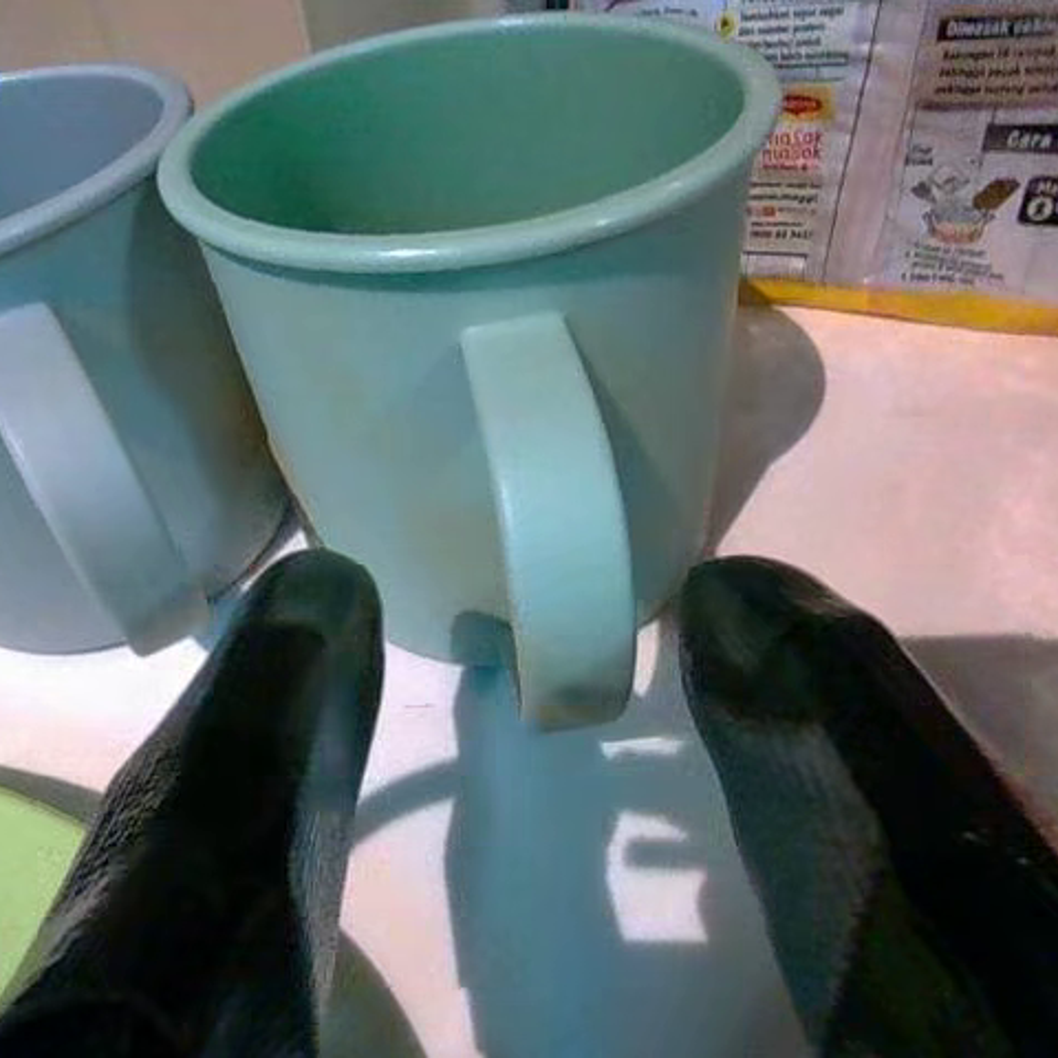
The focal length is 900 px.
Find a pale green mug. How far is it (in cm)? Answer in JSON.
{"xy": [461, 331], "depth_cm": 9.8}
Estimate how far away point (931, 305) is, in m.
0.199
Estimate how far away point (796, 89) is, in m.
0.179
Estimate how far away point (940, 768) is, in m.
0.064
